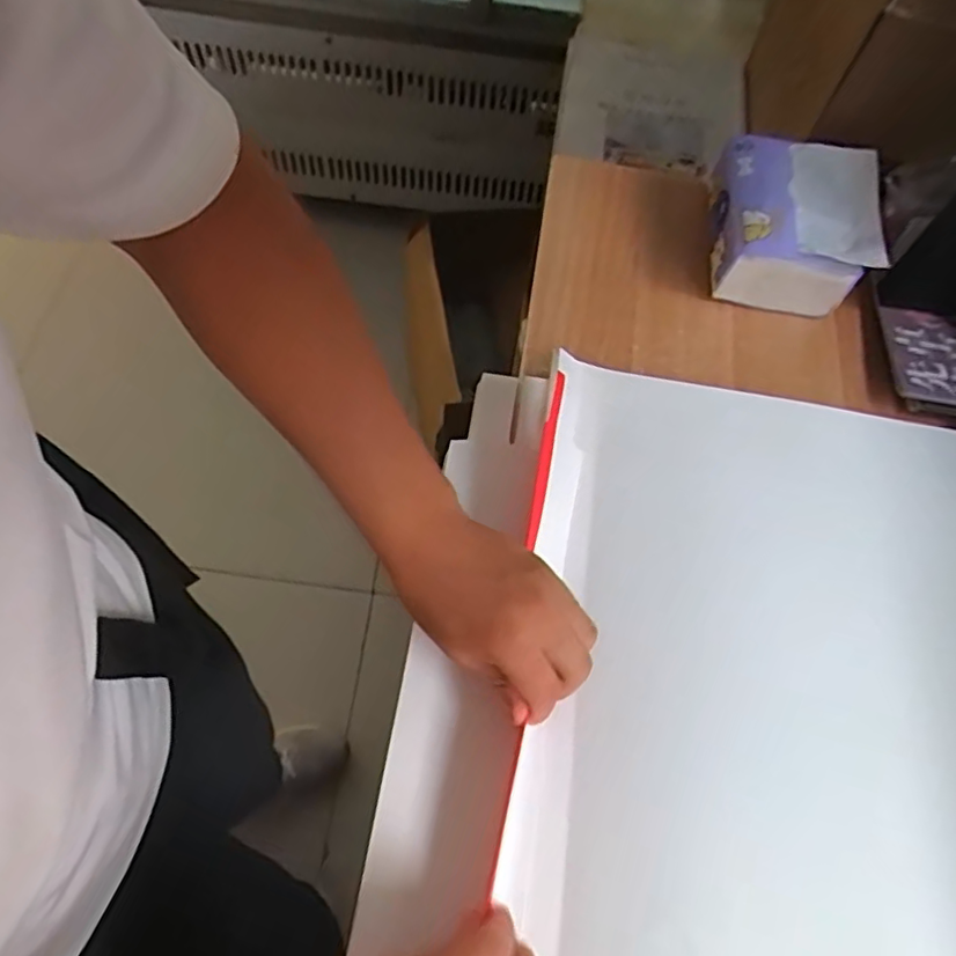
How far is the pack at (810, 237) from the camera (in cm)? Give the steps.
Edges: (801, 141), (801, 316)
Physical size ~ 14.8 cm
Apparent size = 316 - 141 = 175 px
Focal length ~ 670 px
Depth = focal length * physical size / apparent size = 670 * 14.8 / 175 = 56.7 cm
